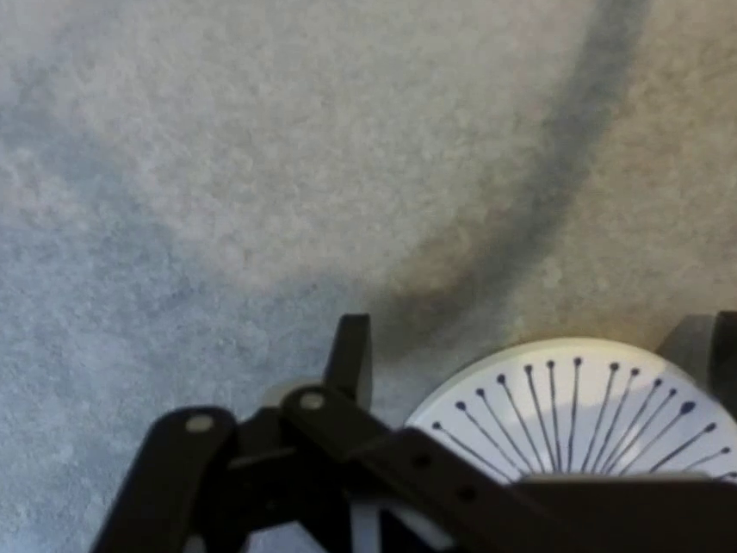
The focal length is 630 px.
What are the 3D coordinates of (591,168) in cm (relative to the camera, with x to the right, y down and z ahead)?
(5.4, -2.6, 14.8)

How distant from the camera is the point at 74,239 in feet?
0.523

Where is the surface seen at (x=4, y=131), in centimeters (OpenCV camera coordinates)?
(-8.4, -3.4, 15.3)

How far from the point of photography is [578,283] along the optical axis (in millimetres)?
156

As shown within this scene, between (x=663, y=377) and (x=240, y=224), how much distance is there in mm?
111

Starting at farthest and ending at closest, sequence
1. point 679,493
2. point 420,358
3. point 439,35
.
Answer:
point 420,358
point 439,35
point 679,493

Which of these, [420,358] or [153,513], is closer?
[153,513]

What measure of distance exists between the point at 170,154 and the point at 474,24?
0.251ft

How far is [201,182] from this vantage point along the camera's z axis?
6.06 inches

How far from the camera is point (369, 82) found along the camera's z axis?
145 mm

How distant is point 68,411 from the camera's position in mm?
173

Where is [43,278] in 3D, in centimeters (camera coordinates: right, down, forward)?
(-7.9, 0.0, 16.3)

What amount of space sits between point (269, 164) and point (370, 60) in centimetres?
3.4

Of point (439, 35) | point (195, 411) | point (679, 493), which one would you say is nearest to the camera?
point (679, 493)

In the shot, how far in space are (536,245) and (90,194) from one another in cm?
10.8

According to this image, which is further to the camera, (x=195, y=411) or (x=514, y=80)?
(x=514, y=80)

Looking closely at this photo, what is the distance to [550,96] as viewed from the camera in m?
0.144

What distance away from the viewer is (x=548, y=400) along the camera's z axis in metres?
0.156

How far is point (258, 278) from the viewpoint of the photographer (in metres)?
0.160

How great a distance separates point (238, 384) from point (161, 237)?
42 millimetres

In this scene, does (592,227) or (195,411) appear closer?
(195,411)

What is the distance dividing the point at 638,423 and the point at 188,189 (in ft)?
0.412

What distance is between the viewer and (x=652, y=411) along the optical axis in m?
0.155
